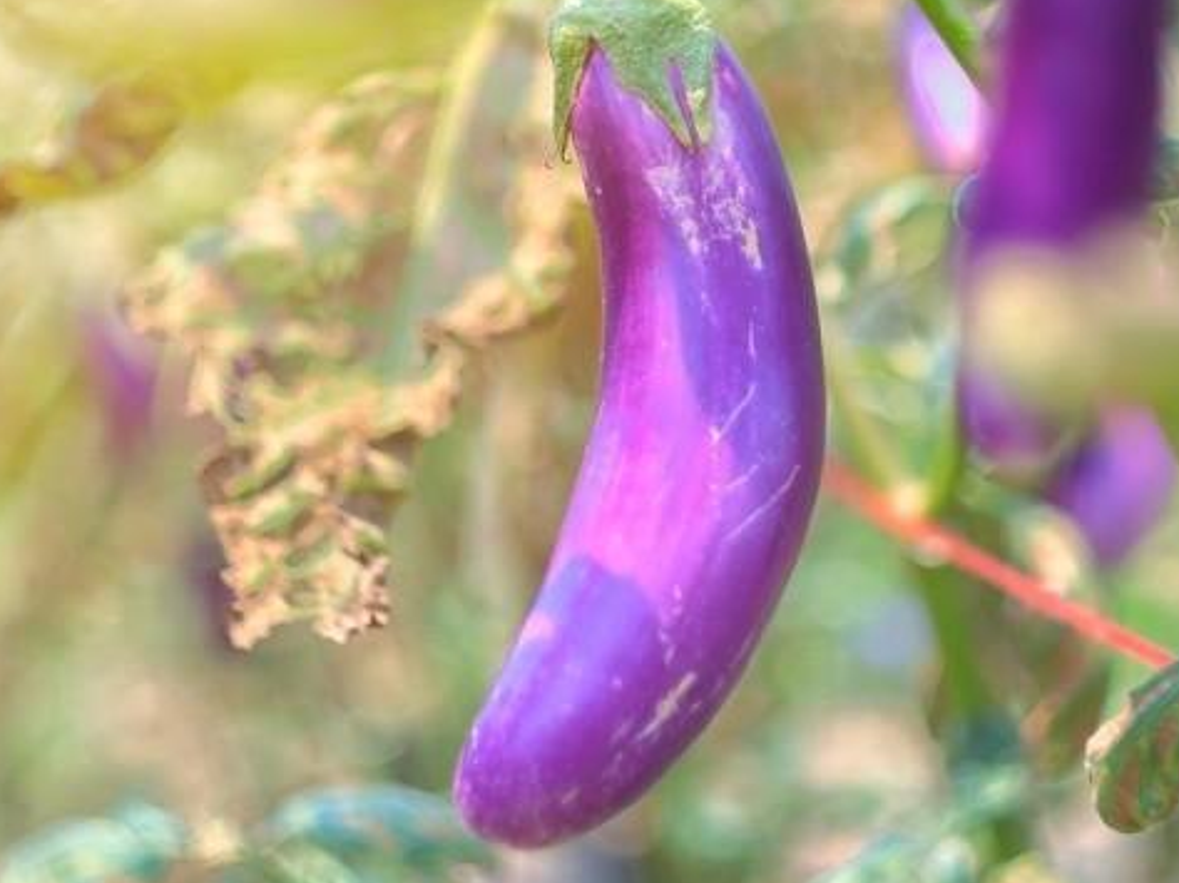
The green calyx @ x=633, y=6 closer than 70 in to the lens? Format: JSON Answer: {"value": true}
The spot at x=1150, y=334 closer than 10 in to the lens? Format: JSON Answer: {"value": false}
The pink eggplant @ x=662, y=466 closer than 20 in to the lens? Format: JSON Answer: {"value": false}
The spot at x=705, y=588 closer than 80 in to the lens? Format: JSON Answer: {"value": true}
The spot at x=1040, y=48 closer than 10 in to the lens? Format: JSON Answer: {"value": false}
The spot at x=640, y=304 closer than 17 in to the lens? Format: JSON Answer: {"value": false}
